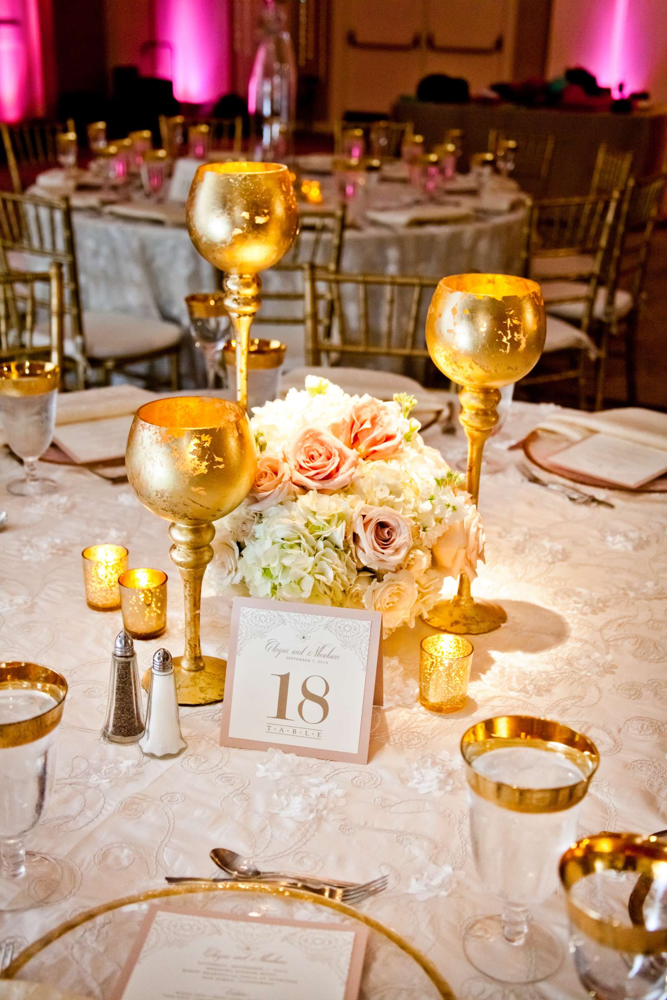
what depth is the clear drinking glass at column 521, row 835 at
Use meters.
=> 1.06 meters
Of the dinner fork at column 316, row 889 and the tall gold goblet candle holder at column 480, row 364, which one is farther from the camera?
=> the tall gold goblet candle holder
From the camera, how far is pixel column 249, row 688? Use meters.
=> 1.31 meters
What's the range from the camera to the spoon at column 252, row 869? Use meters.
=> 1.16 meters
